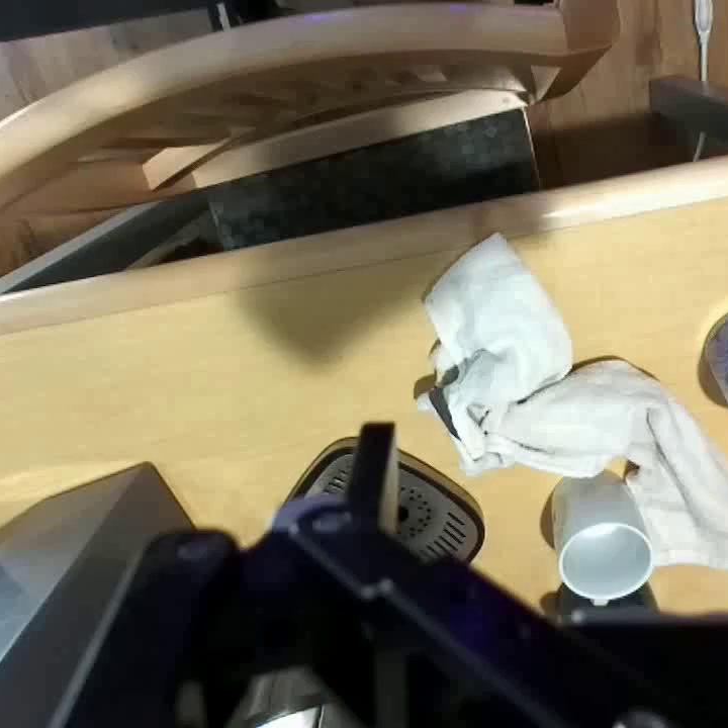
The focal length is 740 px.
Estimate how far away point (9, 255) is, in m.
1.47
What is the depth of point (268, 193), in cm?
65.2
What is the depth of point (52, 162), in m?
0.43
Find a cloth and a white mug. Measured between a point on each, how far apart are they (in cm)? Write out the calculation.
Cloth: pixel (537, 418), depth ≈ 61.2 cm
White mug: pixel (600, 532), depth ≈ 64.0 cm
Difference across the image ≈ 11.6 cm
Depth difference = 64.0 - 61.2 = 2.8 cm
Straight-line distance = sqrt(difference across the image^2 + depth difference^2) = sqrt(11.6^2 + 2.8^2) = 11.9 cm
